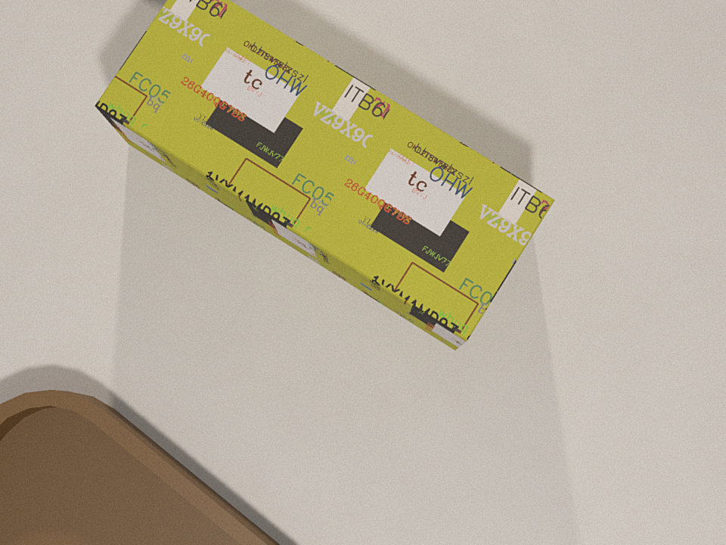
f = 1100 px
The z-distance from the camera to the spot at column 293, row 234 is 49 centimetres.
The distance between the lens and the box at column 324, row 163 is 49 centimetres.
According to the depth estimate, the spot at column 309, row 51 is 49 centimetres from the camera.
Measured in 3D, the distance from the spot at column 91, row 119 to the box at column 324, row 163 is 15 centimetres.
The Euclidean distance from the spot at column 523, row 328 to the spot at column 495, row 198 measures 9 centimetres.
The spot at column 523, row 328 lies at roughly 55 centimetres from the camera.
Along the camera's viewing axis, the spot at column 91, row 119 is 56 centimetres out.
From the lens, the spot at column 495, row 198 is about 48 centimetres away.
